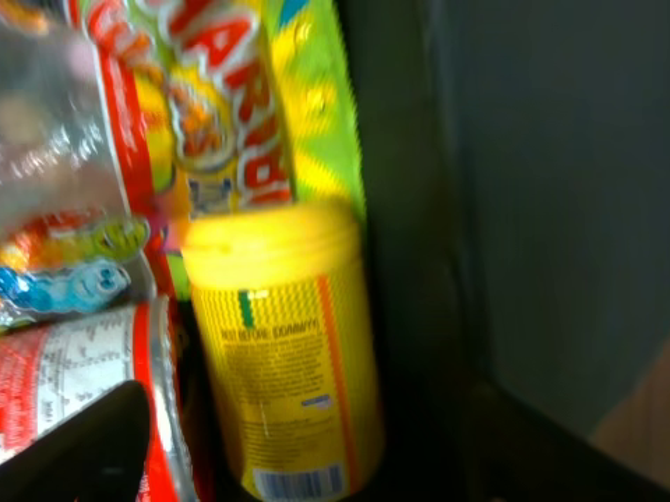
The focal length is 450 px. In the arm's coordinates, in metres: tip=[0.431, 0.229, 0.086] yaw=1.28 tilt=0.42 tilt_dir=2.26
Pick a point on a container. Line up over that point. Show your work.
Container: pixel (272, 260)
Where the gripper would land: (273, 364)
Offset right in the picture ≈ 0.000 m
Offset up in the picture ≈ 0.029 m
Picture right, in the arm's axes = (cos(yaw), sin(yaw)) = (cos(1.28), sin(1.28)) = (0.287, 0.958)
Picture up, in the arm's axes = (-sin(yaw), cos(yaw)) = (-0.958, 0.287)
Move = offset right * picture right + offset up * picture up = 0.000 * (0.287, 0.958) + 0.029 * (-0.958, 0.287) = (-0.028, 0.008) m
Target = tip + move = (0.431, 0.229) + (-0.028, 0.008) = (0.403, 0.237) m
Length of the move = sqrt((-0.028)^2 + 0.008^2) = 0.029 m
Lined up to begin with (within 0.02 m)? 0.029 >= 0.02, so no
